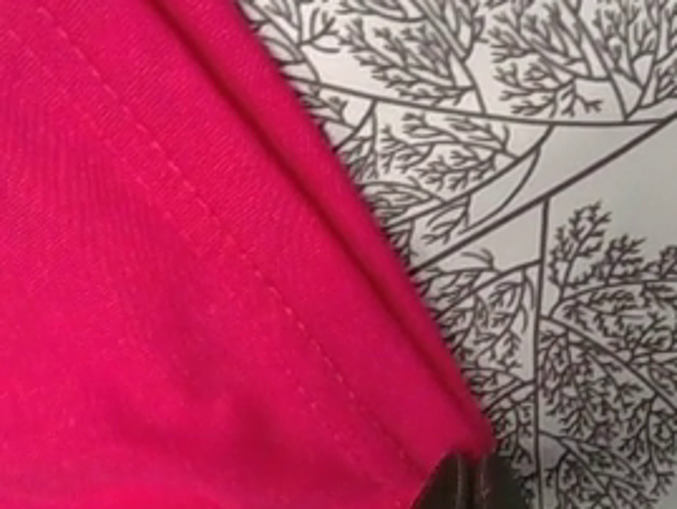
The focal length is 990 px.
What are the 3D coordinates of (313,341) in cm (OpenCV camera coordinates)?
(-0.3, 1.3, 14.6)

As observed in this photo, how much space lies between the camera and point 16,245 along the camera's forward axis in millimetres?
156

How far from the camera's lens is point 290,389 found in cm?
14.9

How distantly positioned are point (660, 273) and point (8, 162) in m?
0.093

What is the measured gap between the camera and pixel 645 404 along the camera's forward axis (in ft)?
0.451

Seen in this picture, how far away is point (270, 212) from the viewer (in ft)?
0.460

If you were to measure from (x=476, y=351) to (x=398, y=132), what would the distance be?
0.110 ft

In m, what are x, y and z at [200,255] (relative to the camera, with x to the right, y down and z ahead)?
(-0.019, 0.000, 0.146)

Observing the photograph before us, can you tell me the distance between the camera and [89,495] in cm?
17.1

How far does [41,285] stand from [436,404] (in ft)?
0.206

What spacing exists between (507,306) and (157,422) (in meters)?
0.060

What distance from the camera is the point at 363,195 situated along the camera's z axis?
13.8 centimetres

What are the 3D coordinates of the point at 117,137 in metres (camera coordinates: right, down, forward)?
(-0.030, -0.016, 0.143)

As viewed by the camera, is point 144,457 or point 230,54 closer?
point 230,54

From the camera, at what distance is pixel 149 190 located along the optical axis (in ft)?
0.473

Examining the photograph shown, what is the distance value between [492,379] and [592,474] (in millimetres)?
22

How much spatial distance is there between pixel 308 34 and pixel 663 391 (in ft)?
0.225

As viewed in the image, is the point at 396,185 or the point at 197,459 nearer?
the point at 396,185

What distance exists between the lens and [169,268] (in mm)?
148

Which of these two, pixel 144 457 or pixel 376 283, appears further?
pixel 144 457

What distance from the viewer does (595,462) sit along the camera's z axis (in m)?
0.144
